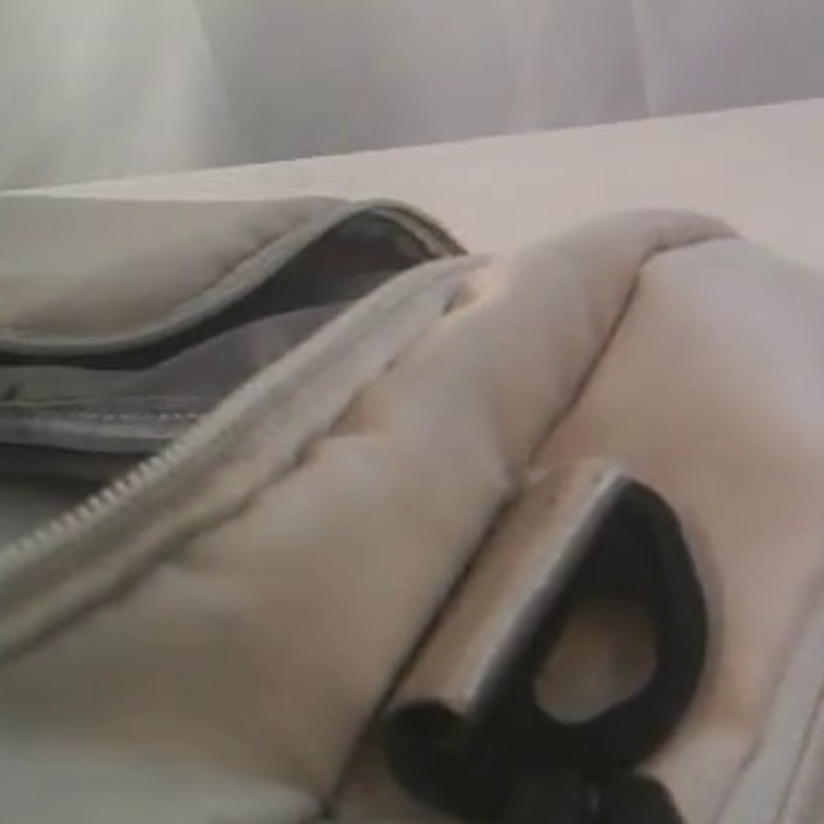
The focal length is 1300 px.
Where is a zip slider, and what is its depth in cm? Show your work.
Pixel: (587, 550)
Opposite edges: (470, 820), (662, 501)
Apparent size = √((662 - 470)² + (820 - 501)²) = 372 px
True size ≈ 4.5 cm
Depth = focal length · true size / apparent size = 1300 · 4.5 / 372 = 15.7 cm
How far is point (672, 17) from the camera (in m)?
0.728
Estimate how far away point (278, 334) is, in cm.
28.2
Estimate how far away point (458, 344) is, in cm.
17.1
